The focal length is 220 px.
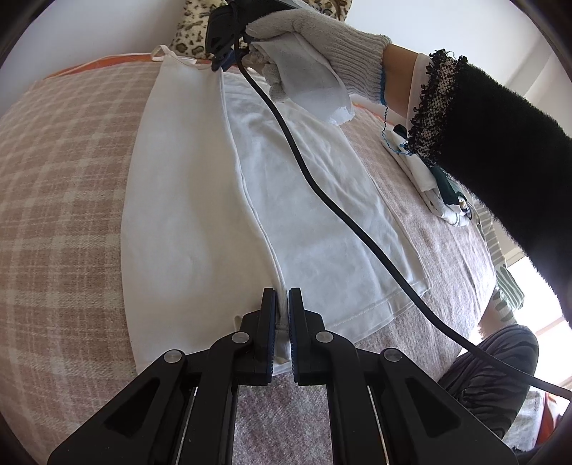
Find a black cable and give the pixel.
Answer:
(317, 189)

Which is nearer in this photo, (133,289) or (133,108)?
(133,289)

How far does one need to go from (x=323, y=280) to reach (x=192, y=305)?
9.0 centimetres

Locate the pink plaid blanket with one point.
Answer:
(64, 171)

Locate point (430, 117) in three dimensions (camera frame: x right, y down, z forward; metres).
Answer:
(0.103, -0.083, 0.110)

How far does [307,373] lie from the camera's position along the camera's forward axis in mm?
66

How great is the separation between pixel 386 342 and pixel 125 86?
0.432 metres

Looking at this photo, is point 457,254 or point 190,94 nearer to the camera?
point 190,94

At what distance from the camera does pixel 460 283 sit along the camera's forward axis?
261 millimetres

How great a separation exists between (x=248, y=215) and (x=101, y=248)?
107 mm

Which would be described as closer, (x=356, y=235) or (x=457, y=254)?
(x=356, y=235)

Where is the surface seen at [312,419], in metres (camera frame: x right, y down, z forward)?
(0.020, 0.114, 0.101)

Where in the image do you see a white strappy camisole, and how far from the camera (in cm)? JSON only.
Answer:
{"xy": [193, 185], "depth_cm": 15.4}

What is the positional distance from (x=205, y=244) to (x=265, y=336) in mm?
78

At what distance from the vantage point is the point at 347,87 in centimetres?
13.9

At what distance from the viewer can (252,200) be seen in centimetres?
16.6

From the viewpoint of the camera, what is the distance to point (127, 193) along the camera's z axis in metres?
0.128

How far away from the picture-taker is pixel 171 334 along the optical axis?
0.330ft

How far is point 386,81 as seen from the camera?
122mm

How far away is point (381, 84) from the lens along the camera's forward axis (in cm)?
12.6
